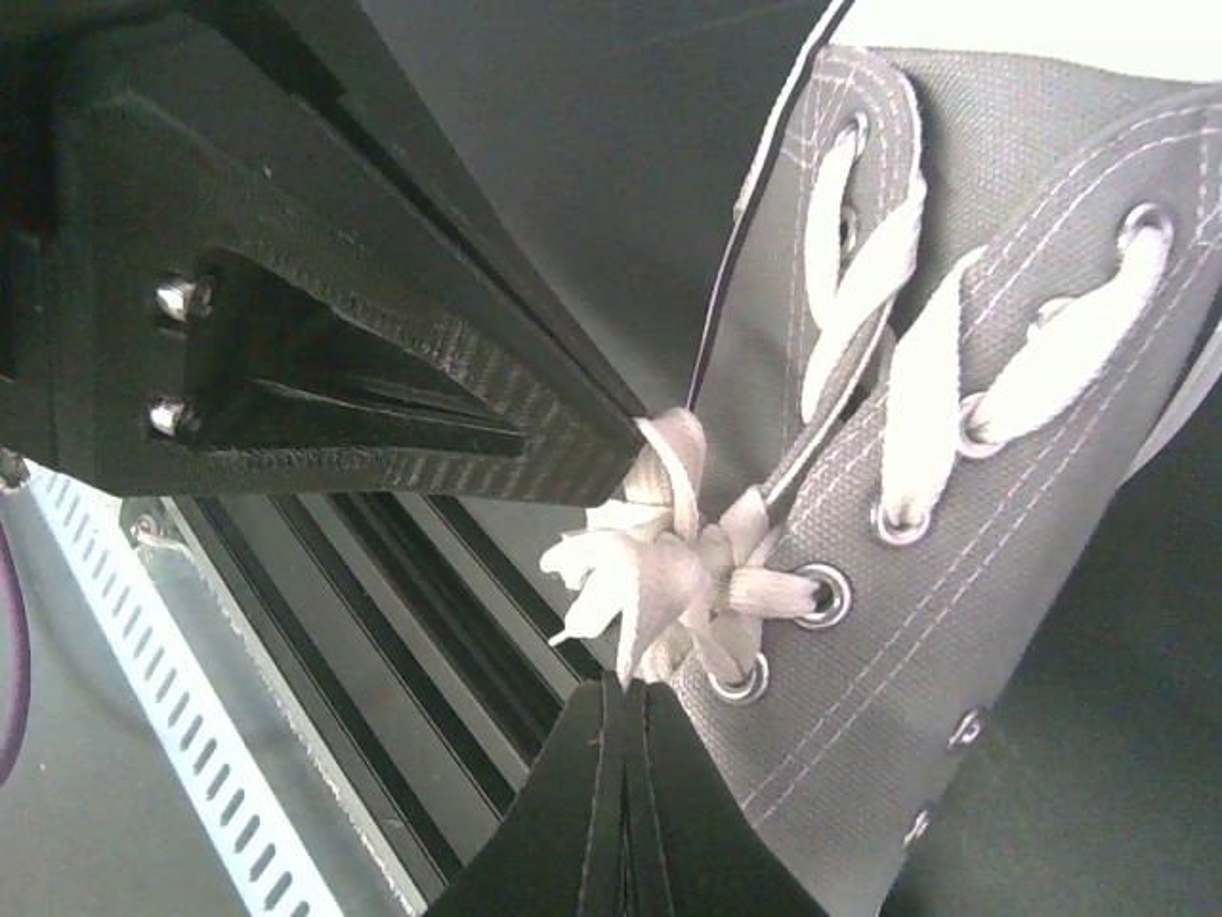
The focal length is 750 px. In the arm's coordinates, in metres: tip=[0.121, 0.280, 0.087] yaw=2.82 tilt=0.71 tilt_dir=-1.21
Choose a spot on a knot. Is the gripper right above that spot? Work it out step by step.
Knot: pixel (690, 587)
Going straight down, the gripper lands at: (796, 633)
Error right in the image ≈ 0.003 m
Error up in the image ≈ 0.016 m
Image right, in the arm's axes = (cos(yaw), sin(yaw)) = (cos(2.82), sin(2.82)) = (-0.949, 0.316)
Image up, in the arm's axes = (-sin(yaw), cos(yaw)) = (-0.316, -0.949)
Move = error right × image right + error up × image up = 0.003 × (-0.949, 0.316) + 0.016 × (-0.316, -0.949) = (-0.008, -0.014) m
Target = tip + move = (0.121, 0.280) + (-0.008, -0.014) = (0.113, 0.266) m
Distance to move = √((-0.008)² + (-0.014)²) = 0.016 m
Lined up (within 0.02 m)? 0.016 < 0.02, so yes
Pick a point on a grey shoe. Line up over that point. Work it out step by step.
Grey shoe: pixel (1012, 214)
Going straight down, the gripper lands at: (796, 633)
Error right in the image ≈ 0.045 m
Error up in the image ≈ 0.067 m
Image right, in the arm's axes = (cos(yaw), sin(yaw)) = (cos(2.82), sin(2.82)) = (-0.949, 0.316)
Image up, in the arm's axes = (-sin(yaw), cos(yaw)) = (-0.316, -0.949)
Move = error right × image right + error up × image up = 0.045 × (-0.949, 0.316) + 0.067 × (-0.316, -0.949) = (-0.064, -0.049) m
Target = tip + move = (0.121, 0.280) + (-0.064, -0.049) = (0.057, 0.231) m
Distance to move = √((-0.064)² + (-0.049)²) = 0.081 m
Lined up before the move (within 0.02 m)? 0.081 ≥ 0.02, so no
